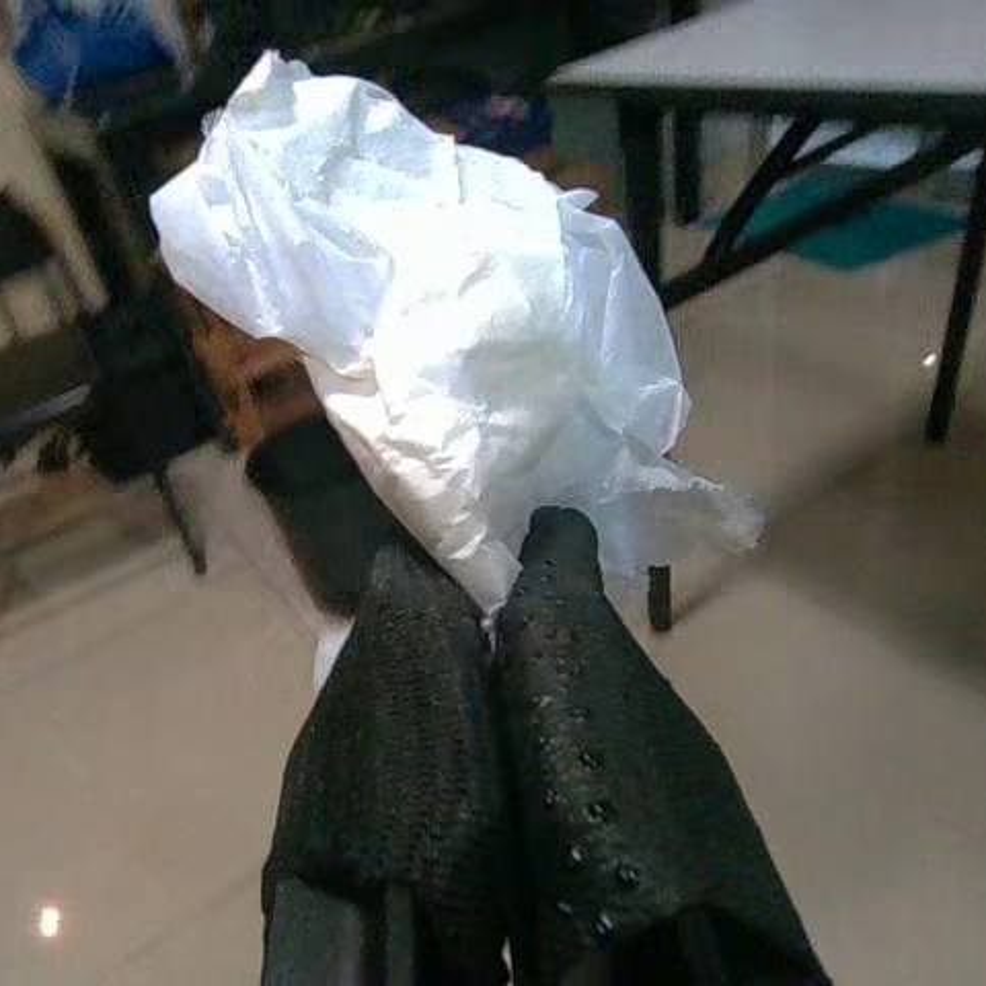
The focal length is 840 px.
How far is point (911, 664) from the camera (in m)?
0.970
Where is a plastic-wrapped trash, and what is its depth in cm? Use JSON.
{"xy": [477, 323], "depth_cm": 8.9}
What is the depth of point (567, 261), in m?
0.096
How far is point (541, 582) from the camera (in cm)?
7.6
